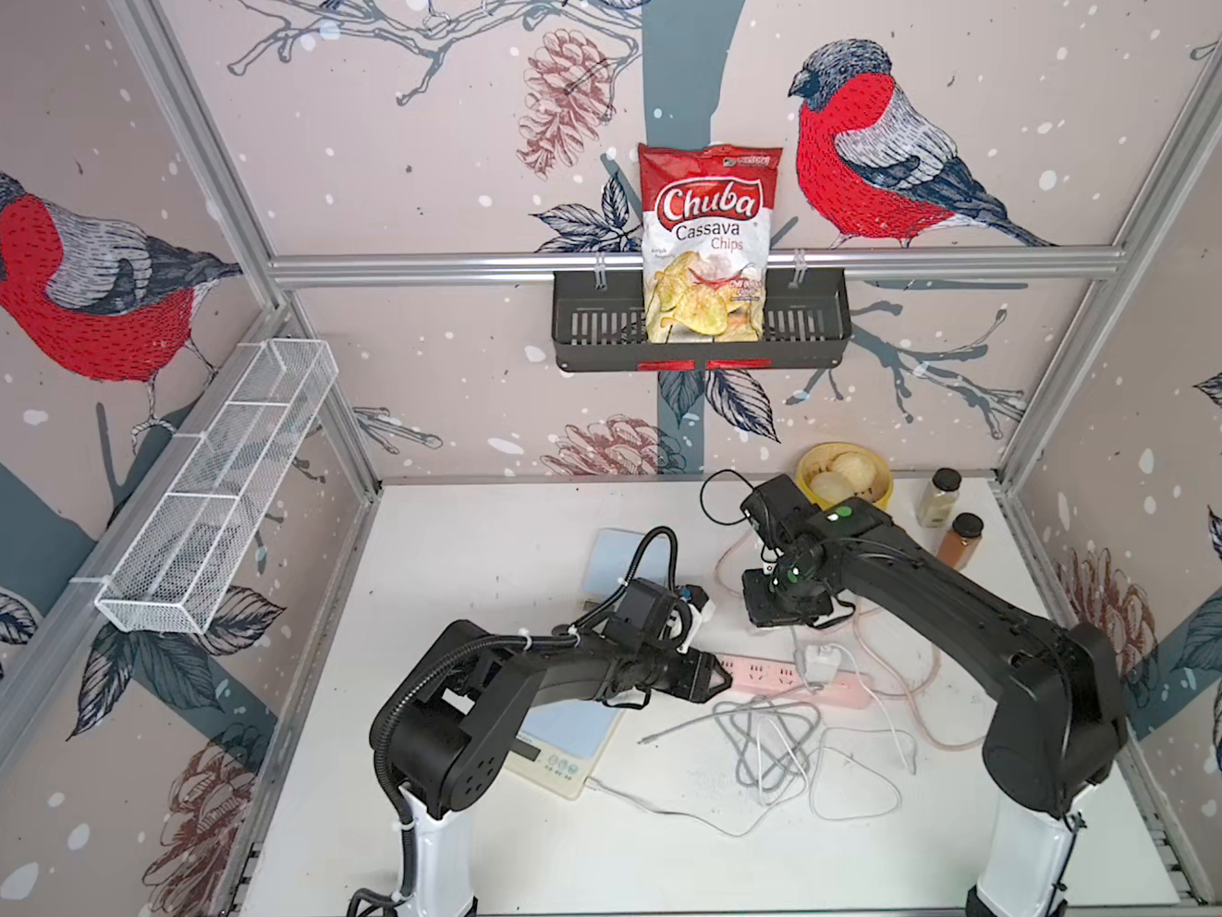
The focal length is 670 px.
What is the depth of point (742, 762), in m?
0.896
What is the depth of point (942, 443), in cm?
123.4
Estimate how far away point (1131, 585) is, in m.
0.970
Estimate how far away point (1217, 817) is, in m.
0.830
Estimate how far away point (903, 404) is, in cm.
118.8
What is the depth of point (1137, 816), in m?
0.854
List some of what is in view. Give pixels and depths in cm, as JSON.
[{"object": "grey USB cable", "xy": [781, 729], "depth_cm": 92.0}, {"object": "white USB cable", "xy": [812, 783], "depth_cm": 87.1}]
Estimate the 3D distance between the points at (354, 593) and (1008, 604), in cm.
93.7
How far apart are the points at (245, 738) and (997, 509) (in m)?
1.244
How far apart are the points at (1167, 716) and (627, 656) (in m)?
0.751
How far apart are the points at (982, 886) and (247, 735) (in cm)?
91.7
